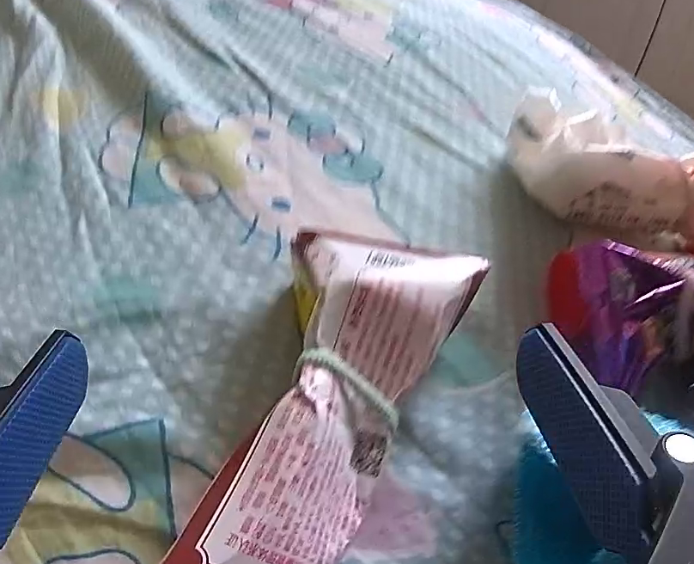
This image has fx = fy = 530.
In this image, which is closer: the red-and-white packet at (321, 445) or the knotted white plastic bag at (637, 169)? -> the red-and-white packet
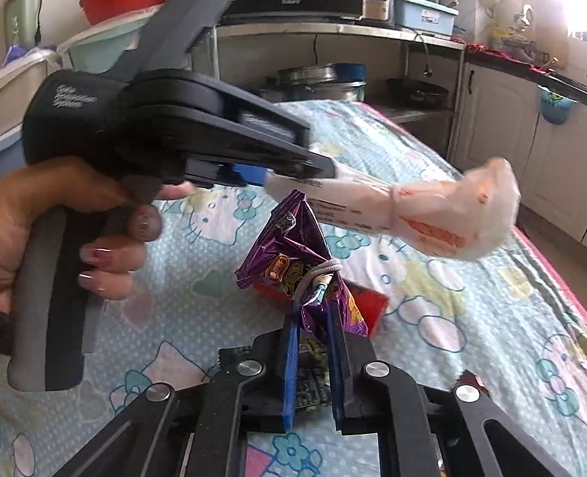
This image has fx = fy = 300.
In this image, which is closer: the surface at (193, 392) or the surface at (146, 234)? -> the surface at (193, 392)
